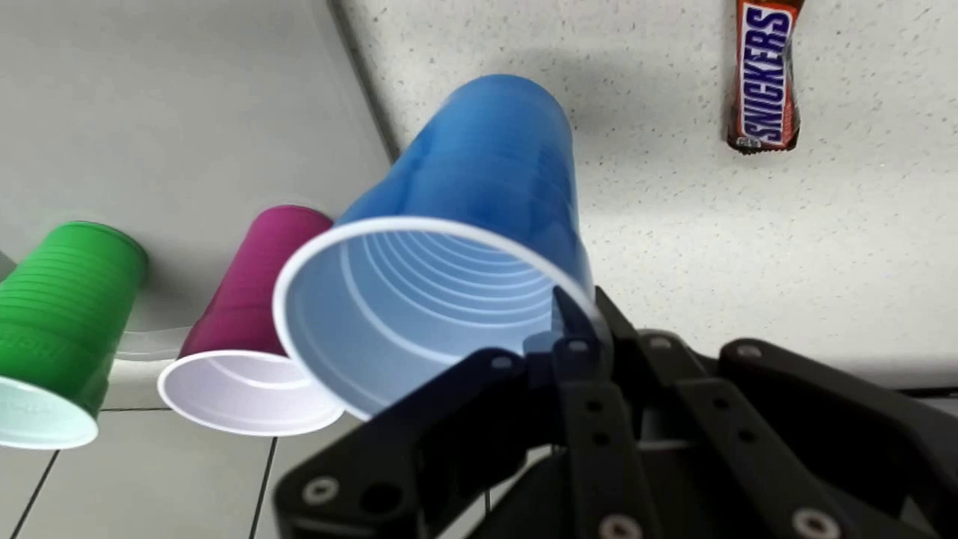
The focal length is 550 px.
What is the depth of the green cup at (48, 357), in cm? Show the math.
Real size ~ 13.9 cm
Opposite edges: (21, 447), (89, 223)
Apparent size = sqrt((89 - 21)**2 + (447 - 223)**2) = 234 px
Depth = focal length * real size / apparent size = 550 * 13.9 / 234 = 32.7 cm
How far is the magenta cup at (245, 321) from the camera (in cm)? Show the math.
Real size ~ 11.2 cm
Opposite edges: (241, 244), (252, 435)
Apparent size = sqrt((252 - 241)**2 + (435 - 244)**2) = 191 px
Depth = focal length * real size / apparent size = 550 * 11.2 / 191 = 32.3 cm
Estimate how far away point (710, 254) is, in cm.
39.5
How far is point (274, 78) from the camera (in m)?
0.28
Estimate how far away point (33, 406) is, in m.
0.34
